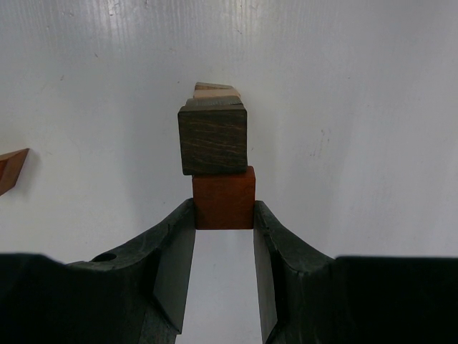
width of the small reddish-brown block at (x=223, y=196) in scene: 29 millimetres
